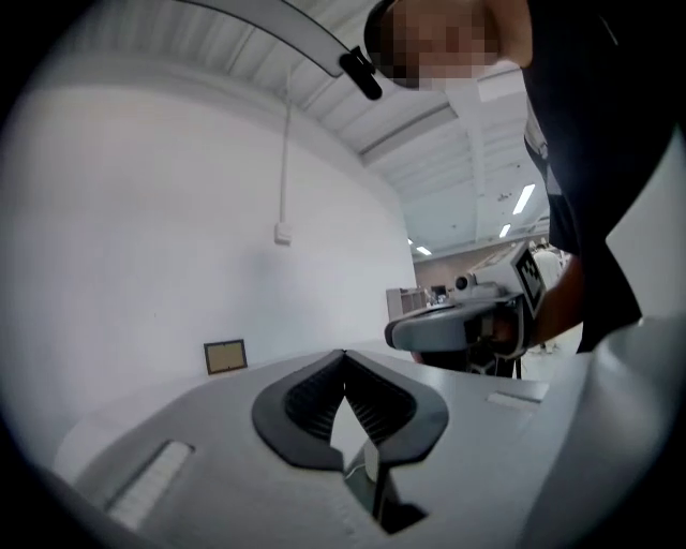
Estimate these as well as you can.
The spot at pixel x=368, y=204 — depth (centimeters)? Roughly is fine. Digits only.
170
ok so the spot at pixel x=375, y=337 and the small brown-framed panel at x=225, y=357, which one is further away from the camera in this shot
spot at pixel x=375, y=337
So how far away from us is the small white box at x=281, y=233 in this picture (centimeters)? Roughly is fine. Digits only.
79
